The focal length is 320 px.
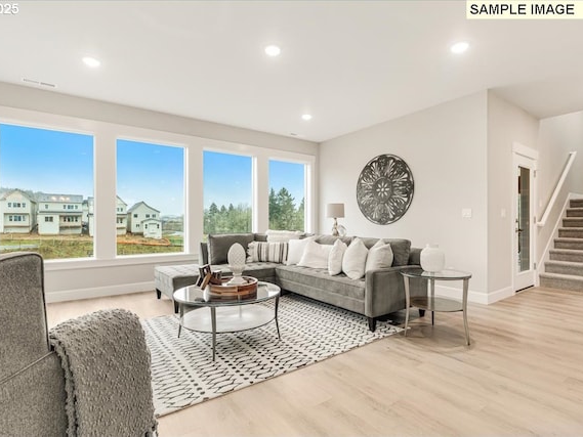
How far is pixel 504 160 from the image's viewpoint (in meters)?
4.16

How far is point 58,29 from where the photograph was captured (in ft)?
8.93

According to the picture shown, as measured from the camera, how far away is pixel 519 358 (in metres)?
2.38

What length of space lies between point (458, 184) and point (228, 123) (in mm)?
3712

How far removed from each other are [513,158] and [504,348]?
9.64 ft

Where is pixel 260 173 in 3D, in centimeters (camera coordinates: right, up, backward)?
(-57, 85, -595)

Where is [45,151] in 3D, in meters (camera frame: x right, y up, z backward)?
(-3.22, 0.87, -4.23)

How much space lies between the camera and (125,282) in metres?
4.60

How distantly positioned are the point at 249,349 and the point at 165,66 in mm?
2949

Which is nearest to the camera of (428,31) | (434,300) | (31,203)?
(428,31)

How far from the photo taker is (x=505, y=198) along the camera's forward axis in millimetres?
4167

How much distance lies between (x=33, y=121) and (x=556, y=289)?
7625 mm

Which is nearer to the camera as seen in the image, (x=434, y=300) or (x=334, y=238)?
(x=434, y=300)

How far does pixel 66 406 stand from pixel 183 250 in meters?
4.41

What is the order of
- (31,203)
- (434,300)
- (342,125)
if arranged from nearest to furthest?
(434,300)
(31,203)
(342,125)

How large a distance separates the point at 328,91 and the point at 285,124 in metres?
1.56

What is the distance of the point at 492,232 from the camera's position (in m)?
3.93

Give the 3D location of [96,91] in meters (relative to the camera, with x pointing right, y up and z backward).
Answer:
(-2.46, 1.61, -4.07)

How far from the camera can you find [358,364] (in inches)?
91.3

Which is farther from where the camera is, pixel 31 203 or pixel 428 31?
pixel 31 203

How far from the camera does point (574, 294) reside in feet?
14.4

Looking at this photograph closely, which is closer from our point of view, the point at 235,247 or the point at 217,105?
the point at 235,247

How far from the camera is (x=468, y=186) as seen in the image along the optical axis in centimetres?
406
